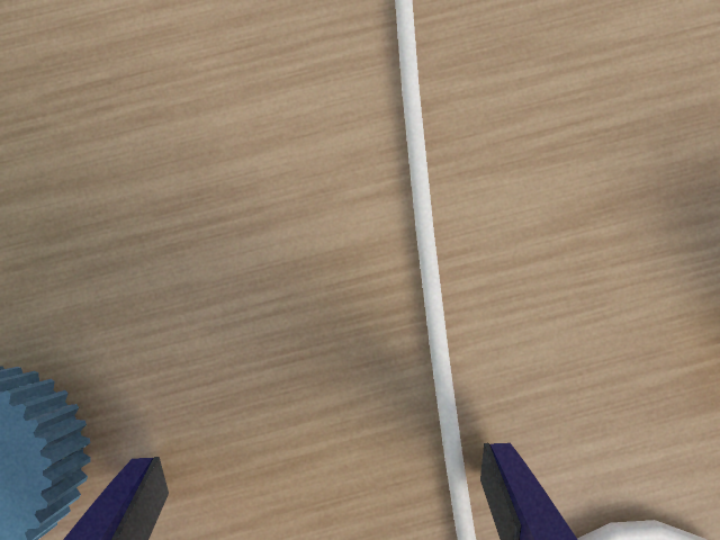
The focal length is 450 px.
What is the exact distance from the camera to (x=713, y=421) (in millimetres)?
122

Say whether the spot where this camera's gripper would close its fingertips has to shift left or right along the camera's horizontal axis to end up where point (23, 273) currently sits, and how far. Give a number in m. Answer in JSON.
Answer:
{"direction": "left", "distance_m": 0.083}

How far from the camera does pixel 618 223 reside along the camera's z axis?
125 millimetres

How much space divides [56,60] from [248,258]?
7.9cm

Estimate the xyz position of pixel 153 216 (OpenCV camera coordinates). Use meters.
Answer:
(-0.057, -0.015, 0.124)

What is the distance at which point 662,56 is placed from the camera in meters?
0.128

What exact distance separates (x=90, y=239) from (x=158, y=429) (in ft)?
0.182

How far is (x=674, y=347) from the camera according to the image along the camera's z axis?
0.123 meters

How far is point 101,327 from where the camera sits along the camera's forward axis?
0.402 feet

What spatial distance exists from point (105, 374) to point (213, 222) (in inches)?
1.99

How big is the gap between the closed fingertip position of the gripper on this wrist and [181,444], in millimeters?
39

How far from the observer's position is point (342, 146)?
126 millimetres

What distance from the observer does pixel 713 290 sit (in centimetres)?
12.4

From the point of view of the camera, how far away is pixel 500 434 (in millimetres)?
121

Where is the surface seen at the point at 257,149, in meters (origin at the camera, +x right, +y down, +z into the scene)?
(-0.029, -0.034, 0.126)

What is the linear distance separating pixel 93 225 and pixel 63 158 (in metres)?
0.021

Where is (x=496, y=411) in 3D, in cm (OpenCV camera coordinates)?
(3.7, 3.8, 12.2)

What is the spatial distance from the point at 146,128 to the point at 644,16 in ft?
0.478

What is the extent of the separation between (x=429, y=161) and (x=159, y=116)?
0.253 ft

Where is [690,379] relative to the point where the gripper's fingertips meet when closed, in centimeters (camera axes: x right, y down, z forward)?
(10.0, -2.2, 0.6)

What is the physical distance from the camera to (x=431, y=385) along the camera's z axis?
4.81 inches
